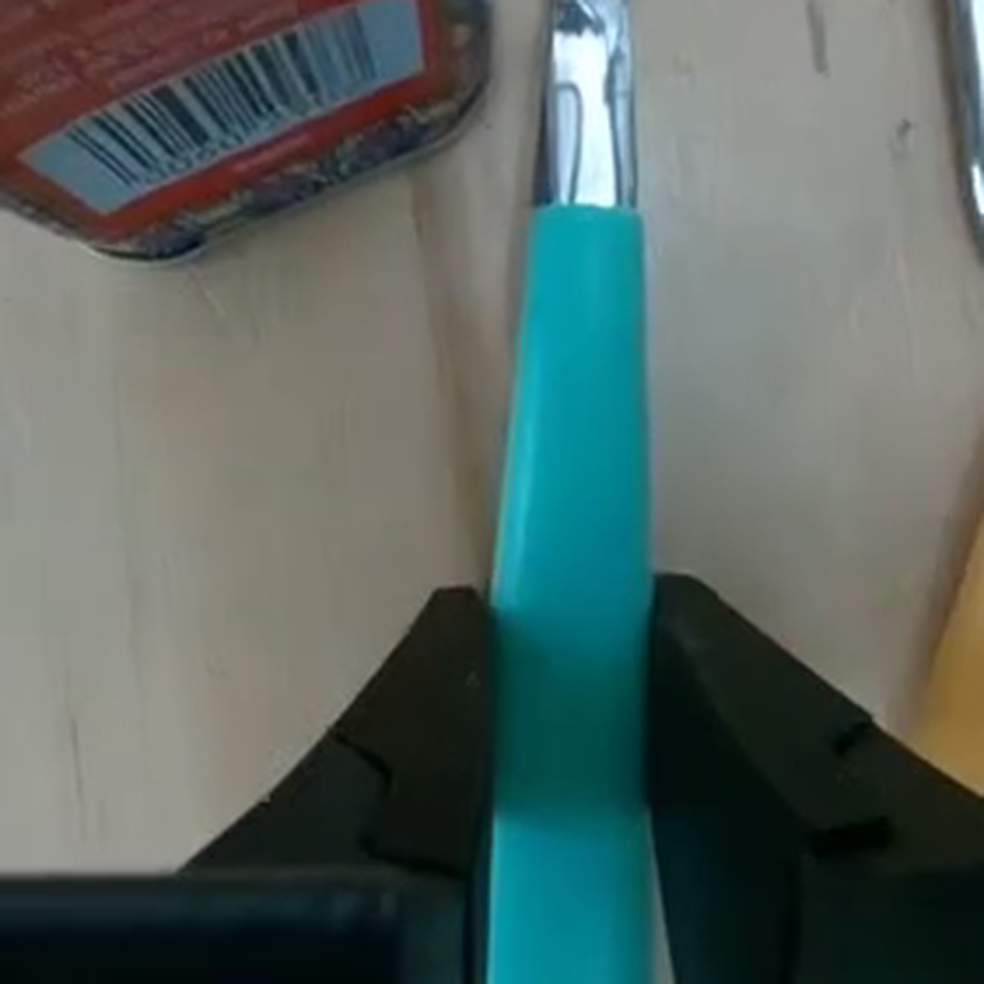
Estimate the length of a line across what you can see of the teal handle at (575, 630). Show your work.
True size ≈ 1.2 cm
Edge pixels: (499, 630), (646, 630)
Size in the image = 646 − 499 = 147 px
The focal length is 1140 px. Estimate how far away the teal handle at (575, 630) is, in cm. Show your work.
Distance from the camera = focal length × true size ÷ size in the image = 1140 × 1.2 ÷ 147 = 9.3 cm
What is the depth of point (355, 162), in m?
0.103
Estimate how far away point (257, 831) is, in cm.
6.2
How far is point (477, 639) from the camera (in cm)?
9.2
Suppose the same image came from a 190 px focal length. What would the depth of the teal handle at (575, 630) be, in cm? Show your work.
Distance from the camera = focal length × true size ÷ size in the image = 190 × 1.2 ÷ 147 = 1.6 cm
